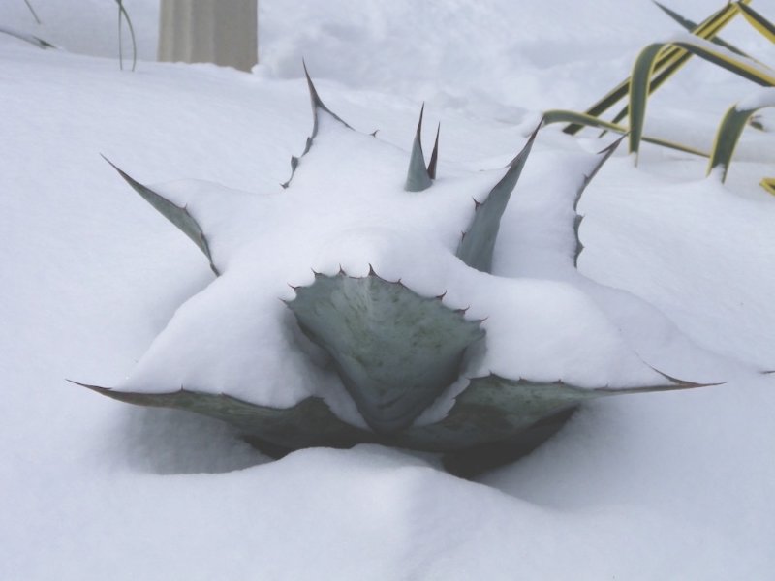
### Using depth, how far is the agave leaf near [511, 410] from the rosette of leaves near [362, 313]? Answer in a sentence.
The Euclidean distance from the agave leaf near [511, 410] to the rosette of leaves near [362, 313] measures 16 cm.

